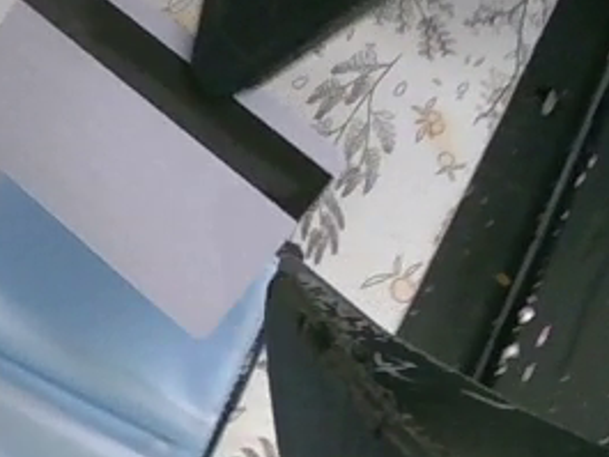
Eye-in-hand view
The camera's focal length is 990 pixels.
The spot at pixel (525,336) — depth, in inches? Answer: ~13.5 inches
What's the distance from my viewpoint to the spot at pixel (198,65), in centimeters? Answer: ~21.3 centimeters
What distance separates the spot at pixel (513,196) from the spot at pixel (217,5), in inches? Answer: ~7.4 inches
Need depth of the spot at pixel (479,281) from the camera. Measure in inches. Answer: ~13.7 inches
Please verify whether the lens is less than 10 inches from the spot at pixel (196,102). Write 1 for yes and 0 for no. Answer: 1
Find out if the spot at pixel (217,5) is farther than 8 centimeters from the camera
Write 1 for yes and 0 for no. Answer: 1
